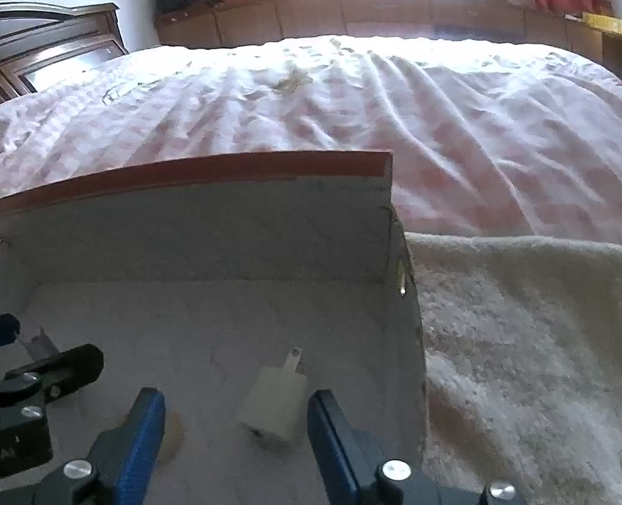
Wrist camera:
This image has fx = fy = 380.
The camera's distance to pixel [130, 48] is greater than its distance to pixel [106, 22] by 23.3 cm.
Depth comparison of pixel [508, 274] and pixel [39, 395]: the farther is pixel [508, 274].
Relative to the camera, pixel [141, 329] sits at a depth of 20.7 cm.
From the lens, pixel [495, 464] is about 13.7 cm away.
